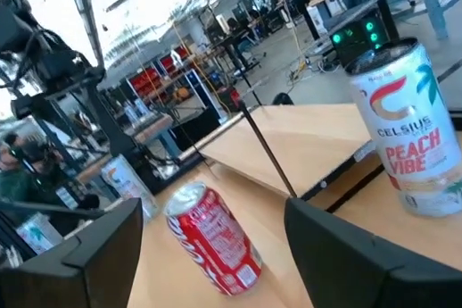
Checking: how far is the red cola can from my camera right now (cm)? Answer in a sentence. The distance from the camera to the red cola can is 28.8 centimeters.
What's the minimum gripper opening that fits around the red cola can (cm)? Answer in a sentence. From the image, the width of the red cola can is estimated at 6.1 centimeters.
